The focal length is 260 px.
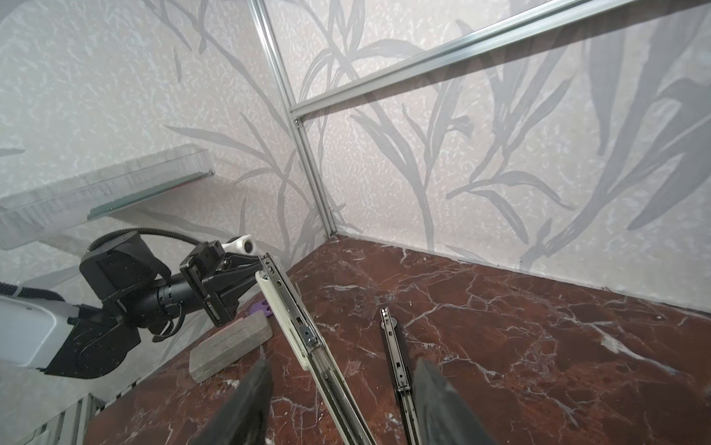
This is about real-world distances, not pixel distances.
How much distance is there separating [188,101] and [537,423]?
861 millimetres

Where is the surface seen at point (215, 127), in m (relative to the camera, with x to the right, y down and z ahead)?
(-0.377, -0.237, 0.675)

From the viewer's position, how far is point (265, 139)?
772 mm

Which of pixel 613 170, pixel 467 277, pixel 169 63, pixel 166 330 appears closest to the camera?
pixel 166 330

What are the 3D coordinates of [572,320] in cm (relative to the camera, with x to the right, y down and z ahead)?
(32.2, 13.7, 41.0)

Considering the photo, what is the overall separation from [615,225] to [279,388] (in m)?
0.586

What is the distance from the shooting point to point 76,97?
0.492 meters

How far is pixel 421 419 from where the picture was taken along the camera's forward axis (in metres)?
0.087

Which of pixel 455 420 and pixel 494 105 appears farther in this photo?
pixel 494 105

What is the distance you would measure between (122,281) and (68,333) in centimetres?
6.8

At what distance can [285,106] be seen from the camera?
2.605 ft

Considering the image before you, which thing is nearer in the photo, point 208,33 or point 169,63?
point 169,63

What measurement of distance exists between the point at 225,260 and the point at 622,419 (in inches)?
19.73

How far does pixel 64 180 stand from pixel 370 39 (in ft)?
2.220

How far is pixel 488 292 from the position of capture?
1.628 feet

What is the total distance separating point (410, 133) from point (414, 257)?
274 mm

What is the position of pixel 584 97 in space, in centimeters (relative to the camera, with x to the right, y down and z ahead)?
(31.6, -16.2, 38.3)

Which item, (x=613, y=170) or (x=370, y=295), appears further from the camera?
(x=370, y=295)

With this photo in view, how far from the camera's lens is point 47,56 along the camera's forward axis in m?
0.461

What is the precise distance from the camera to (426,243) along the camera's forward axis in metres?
0.692

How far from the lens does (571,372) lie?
0.350 m

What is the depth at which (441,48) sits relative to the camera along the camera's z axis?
0.433 meters

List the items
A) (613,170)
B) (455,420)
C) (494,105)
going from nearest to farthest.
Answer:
(455,420)
(613,170)
(494,105)
